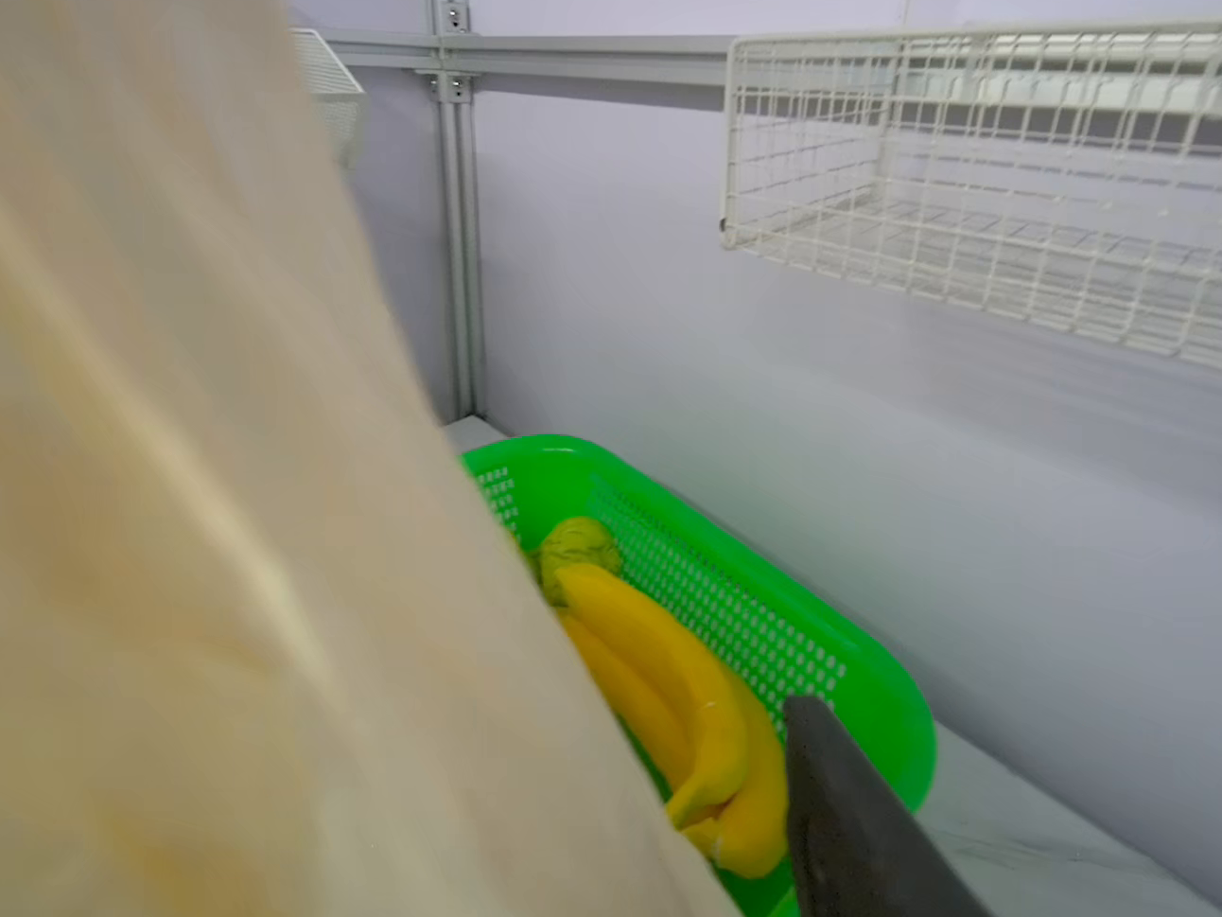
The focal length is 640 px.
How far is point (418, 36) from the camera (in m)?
0.642
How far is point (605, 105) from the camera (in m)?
0.554
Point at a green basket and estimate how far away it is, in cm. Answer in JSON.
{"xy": [770, 629], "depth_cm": 40.7}
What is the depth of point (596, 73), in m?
0.516
